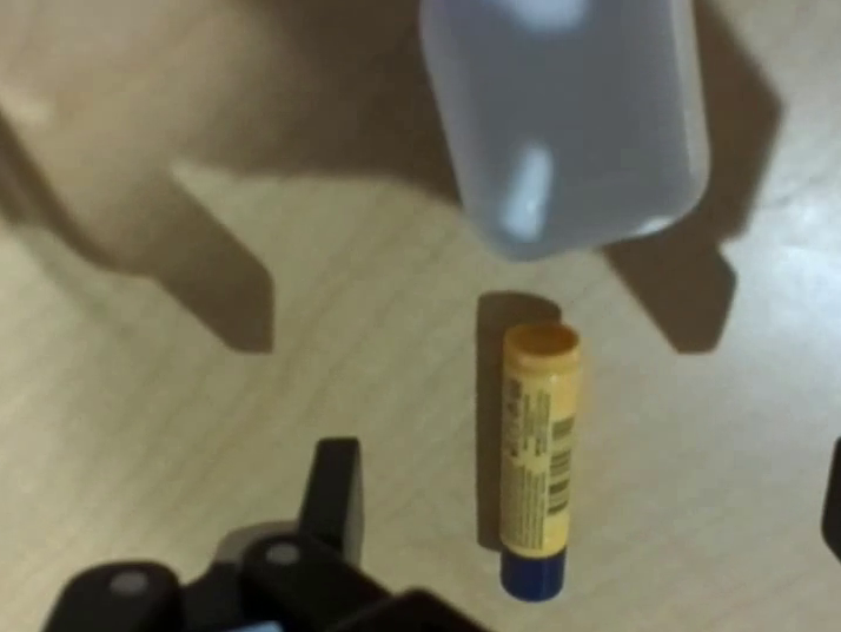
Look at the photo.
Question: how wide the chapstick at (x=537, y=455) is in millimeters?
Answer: 16

